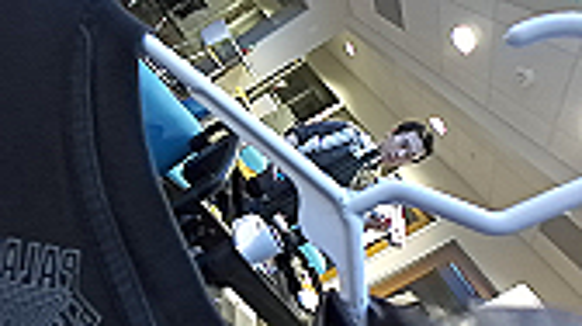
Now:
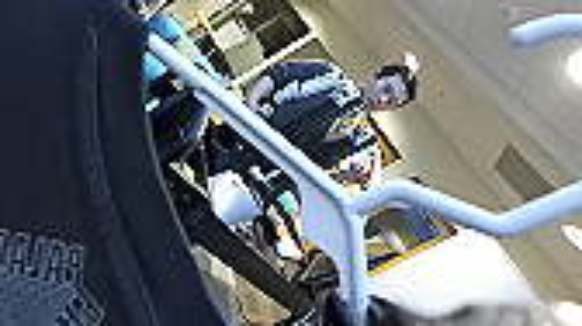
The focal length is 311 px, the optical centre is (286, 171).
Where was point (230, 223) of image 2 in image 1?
[252, 261]
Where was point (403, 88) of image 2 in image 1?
[420, 144]
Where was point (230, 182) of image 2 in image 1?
[254, 223]
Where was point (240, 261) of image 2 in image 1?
[261, 303]
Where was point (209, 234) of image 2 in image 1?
[232, 270]
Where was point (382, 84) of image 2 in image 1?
[400, 140]
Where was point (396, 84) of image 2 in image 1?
[413, 140]
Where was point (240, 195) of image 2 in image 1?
[262, 235]
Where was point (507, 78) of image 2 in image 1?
[535, 136]
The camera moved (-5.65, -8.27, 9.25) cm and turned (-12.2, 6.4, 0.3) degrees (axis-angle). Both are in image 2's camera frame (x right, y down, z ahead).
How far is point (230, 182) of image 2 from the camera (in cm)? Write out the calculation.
Match in image 1: (254, 223)
Lens distortion: small
Without the rotation = (254, 223) rotated by (12.2, -6.4, -0.3) degrees = (219, 157)
Parallax in y = 157 - 182 = -25 px
Pixels from centre = 157 - 171 = -14 px
Depth = (focal length * move down - pixels from centre * move ahead) / parallax = (311 * (-8.27) - (-14) * 9.25) / (-25) = (-2571.97 - (-129.5)) / (-25) = -2442.47 / (-25) = 97.7 cm
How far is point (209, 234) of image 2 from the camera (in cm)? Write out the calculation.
Match in image 1: (232, 270)
Lens distortion: small
Without the rotation = (232, 270) rotated by (12.2, -6.4, -0.3) degrees = (199, 203)
Parallax in y = 203 - 234 = -31 px
Pixels from centre = 203 - 171 = 32 px
Depth = (focal length * move down - pixels from centre * move ahead) / parallax = (311 * (-8.27) - 32 * 9.25) / (-31) = (-2571.97 - 296) / (-31) = -2867.97 / (-31) = 92.5 cm
